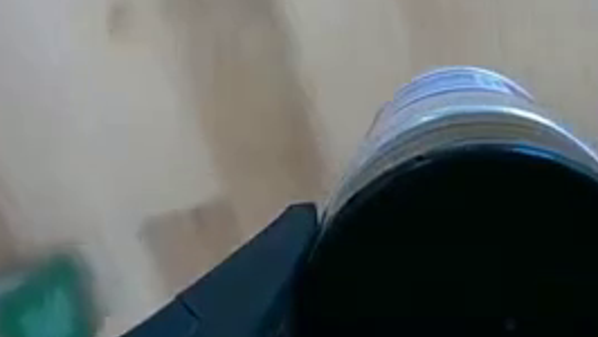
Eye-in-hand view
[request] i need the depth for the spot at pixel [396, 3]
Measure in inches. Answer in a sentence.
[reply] The spot at pixel [396, 3] is at a depth of 10.3 inches.
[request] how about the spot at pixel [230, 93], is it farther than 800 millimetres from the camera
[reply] nope
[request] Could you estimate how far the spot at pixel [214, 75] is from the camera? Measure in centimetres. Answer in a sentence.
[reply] The estimated depth of the spot at pixel [214, 75] from the camera is 32.2 centimetres.
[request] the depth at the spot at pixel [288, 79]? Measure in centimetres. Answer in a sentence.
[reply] From the lens, the spot at pixel [288, 79] is about 31.7 centimetres away.
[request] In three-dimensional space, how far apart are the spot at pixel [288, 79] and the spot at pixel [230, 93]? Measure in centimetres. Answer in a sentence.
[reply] The spot at pixel [288, 79] and the spot at pixel [230, 93] sit about 2.6 centimetres from each other.
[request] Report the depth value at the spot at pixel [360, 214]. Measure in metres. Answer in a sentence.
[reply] The spot at pixel [360, 214] appears at a camera distance of 0.081 metres.
